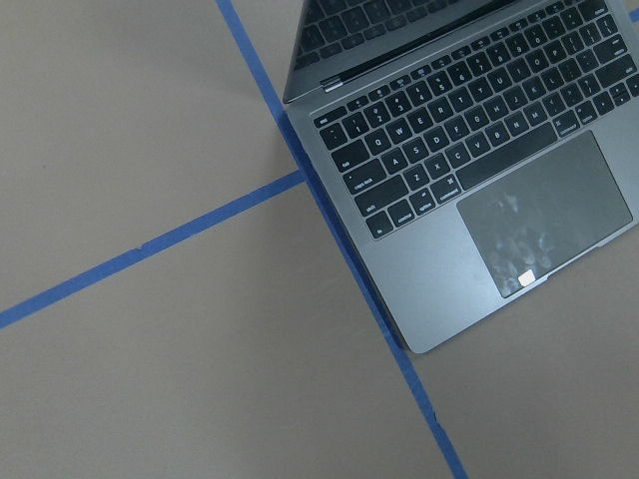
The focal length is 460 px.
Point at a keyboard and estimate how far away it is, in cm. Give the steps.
Position in the image: (411, 144)
Edge pixels: (453, 51), (512, 165)
Size in pixels = √((512 - 453)² + (165 - 51)²) = 128 px
Actual size ≈ 10.1 cm
Distance from the camera = focal length × actual size / size in pixels = 460 × 10.1 / 128 = 36.3 cm
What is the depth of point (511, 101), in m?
0.37
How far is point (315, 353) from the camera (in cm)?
34.1
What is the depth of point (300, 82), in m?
0.32
